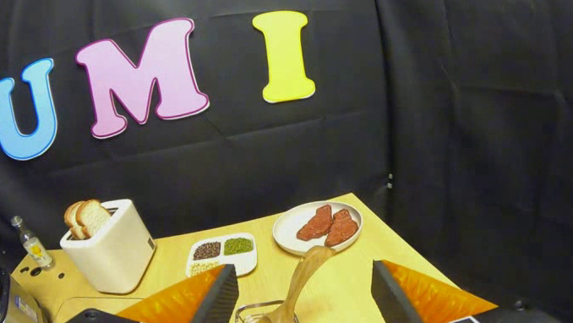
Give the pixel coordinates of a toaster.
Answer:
(110,249)

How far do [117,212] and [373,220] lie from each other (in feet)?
1.87

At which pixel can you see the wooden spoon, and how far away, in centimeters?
[285,320], 25.4 centimeters

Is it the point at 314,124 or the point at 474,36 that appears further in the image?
the point at 314,124

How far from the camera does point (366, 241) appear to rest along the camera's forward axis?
0.51 m

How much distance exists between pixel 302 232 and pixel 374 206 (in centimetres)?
50.2

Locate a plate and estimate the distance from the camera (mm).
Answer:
(291, 229), 606 mm

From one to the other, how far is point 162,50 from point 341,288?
74.4 centimetres

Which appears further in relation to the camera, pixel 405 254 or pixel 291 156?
pixel 291 156

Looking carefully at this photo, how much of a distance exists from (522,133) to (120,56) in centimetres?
107.7

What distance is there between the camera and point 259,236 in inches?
23.96

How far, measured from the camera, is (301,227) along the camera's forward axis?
2.009ft

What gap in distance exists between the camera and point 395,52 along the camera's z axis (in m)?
0.77

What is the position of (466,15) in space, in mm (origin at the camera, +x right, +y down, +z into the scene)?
(487, -448, 512)

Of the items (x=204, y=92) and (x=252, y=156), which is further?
(x=252, y=156)

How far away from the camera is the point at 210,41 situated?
645 mm

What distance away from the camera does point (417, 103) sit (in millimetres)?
774

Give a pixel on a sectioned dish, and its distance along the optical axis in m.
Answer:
(221, 252), 0.550 m

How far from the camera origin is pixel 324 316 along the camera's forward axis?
347 mm

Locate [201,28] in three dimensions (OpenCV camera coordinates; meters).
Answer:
(-0.236, -0.404, 0.626)

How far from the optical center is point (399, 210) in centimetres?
94.9
